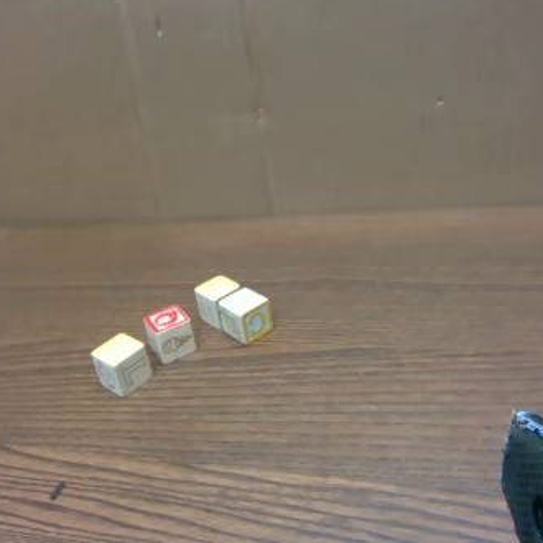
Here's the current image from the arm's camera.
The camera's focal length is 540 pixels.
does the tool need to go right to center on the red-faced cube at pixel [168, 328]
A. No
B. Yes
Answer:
A
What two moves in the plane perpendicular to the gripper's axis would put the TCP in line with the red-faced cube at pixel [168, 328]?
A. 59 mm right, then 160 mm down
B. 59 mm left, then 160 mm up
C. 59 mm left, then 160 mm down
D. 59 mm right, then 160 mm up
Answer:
C
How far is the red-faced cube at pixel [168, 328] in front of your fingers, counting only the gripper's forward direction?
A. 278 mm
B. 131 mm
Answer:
A
